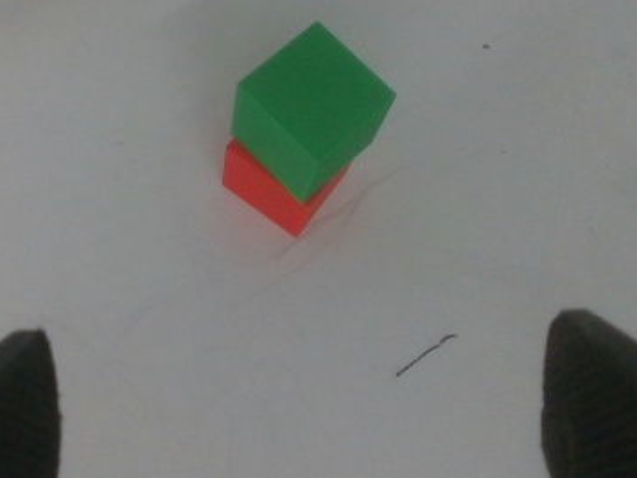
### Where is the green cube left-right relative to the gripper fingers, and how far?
0.9 cm right

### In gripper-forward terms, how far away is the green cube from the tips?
around 23.2 cm

